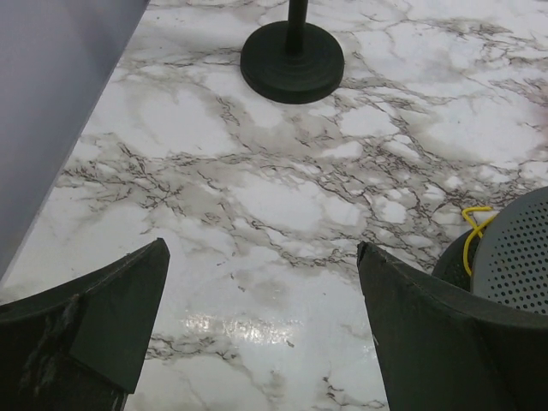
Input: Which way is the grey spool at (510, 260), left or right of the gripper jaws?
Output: right
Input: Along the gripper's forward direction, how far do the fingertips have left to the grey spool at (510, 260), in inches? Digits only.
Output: 1.0
